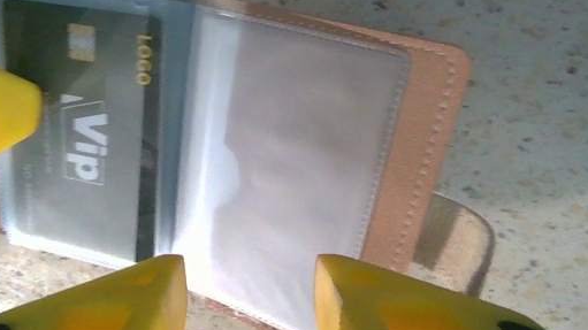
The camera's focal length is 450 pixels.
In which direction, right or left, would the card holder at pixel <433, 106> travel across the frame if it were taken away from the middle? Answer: Right.
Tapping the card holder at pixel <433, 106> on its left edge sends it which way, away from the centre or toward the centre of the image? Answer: Away from the centre.
